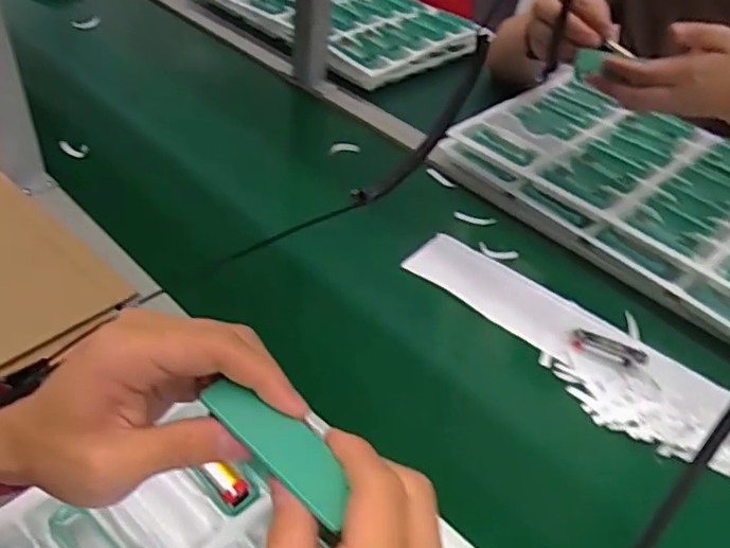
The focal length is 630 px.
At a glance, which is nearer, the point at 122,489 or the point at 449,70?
the point at 122,489

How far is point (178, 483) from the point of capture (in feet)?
1.527

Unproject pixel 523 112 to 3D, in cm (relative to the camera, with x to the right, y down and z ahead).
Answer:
(21.3, -21.5, 85.1)

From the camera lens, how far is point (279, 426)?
0.258 metres

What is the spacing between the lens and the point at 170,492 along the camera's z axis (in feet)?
1.518

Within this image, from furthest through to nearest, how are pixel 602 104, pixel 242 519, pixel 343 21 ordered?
pixel 343 21 → pixel 602 104 → pixel 242 519

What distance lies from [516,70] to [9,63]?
0.701 metres

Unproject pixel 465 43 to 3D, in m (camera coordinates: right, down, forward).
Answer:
(0.163, -0.371, 1.028)

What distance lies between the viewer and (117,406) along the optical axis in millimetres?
250

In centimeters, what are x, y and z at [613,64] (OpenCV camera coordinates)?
(25.8, -21.7, 66.0)

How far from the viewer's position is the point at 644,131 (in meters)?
0.855

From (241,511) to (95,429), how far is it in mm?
222

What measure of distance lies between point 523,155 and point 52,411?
653mm

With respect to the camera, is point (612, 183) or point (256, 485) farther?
point (612, 183)

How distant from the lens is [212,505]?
1.456 feet

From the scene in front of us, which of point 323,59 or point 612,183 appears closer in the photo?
point 612,183

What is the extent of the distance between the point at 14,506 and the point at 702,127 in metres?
0.947

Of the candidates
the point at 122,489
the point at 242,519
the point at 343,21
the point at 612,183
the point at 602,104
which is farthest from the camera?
the point at 343,21

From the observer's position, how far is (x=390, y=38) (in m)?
0.965

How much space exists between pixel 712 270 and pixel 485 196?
10.63 inches

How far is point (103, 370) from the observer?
0.799 feet

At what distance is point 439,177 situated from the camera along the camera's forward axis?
2.723 ft

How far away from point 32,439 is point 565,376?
47.2cm
